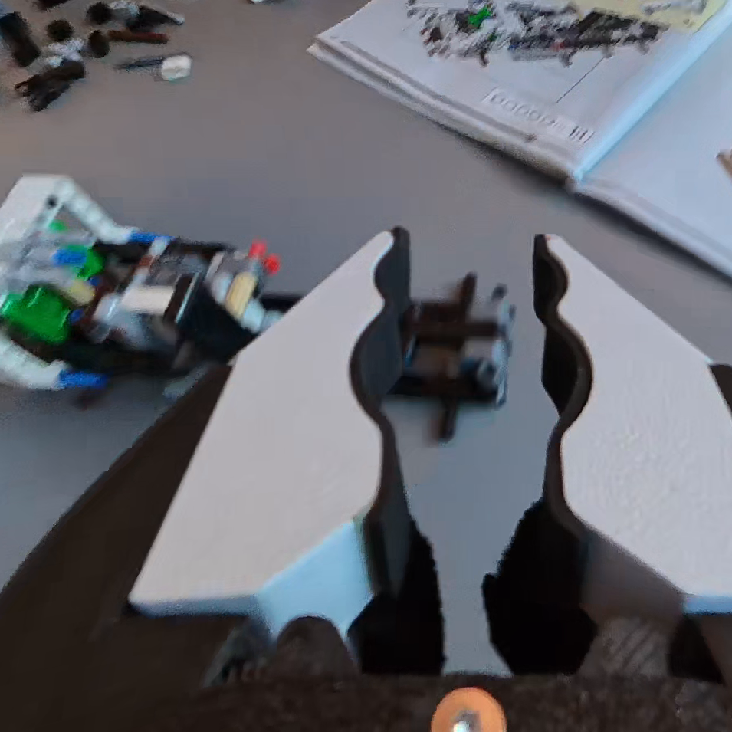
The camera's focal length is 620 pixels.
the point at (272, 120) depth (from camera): 33 centimeters
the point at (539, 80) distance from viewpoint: 27 centimeters
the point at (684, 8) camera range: 26 centimeters
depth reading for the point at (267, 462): 8 centimeters
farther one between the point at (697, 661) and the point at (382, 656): the point at (382, 656)
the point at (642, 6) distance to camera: 27 centimeters
